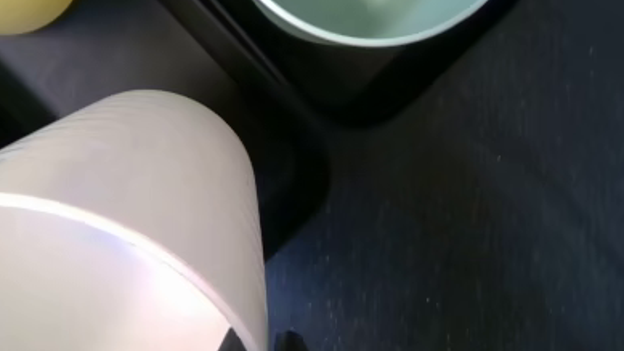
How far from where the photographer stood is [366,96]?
20.7 centimetres

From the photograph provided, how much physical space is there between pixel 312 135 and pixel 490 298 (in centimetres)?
10.5

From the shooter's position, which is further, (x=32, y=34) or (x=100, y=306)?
(x=32, y=34)

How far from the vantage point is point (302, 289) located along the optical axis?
8.54 inches

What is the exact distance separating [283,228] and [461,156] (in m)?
0.077

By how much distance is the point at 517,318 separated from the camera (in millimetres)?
234

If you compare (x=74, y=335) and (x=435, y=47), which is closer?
(x=74, y=335)

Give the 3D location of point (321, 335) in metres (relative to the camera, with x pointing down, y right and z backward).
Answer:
(0.067, 0.004, -0.222)

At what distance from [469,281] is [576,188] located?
5.9cm

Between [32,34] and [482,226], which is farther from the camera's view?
[482,226]

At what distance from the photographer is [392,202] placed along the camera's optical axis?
0.710ft

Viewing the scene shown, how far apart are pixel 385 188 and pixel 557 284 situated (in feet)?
0.289

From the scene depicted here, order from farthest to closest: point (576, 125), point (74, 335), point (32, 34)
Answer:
point (576, 125), point (32, 34), point (74, 335)

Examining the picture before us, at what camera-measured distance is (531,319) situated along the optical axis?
23.6 cm

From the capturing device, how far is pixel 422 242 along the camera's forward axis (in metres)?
0.222

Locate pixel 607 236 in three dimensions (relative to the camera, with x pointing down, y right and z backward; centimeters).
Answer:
(2.6, 12.4, -23.4)

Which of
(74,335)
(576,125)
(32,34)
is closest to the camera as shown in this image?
(74,335)

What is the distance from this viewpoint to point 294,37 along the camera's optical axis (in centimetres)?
19.8

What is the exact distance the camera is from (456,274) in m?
0.227

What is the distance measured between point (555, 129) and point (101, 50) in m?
0.181

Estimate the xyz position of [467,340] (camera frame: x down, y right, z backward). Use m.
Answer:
(0.071, 0.066, -0.233)

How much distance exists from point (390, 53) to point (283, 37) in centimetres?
4.2

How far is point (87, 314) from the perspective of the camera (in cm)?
11.8
